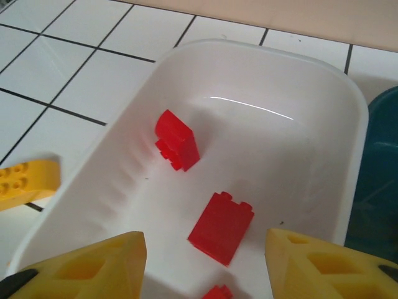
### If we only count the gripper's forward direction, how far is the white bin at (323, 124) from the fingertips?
0.126 meters ahead.

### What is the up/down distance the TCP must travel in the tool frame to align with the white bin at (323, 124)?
Looks like 0.002 meters up.

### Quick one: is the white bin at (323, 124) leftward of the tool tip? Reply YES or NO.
NO

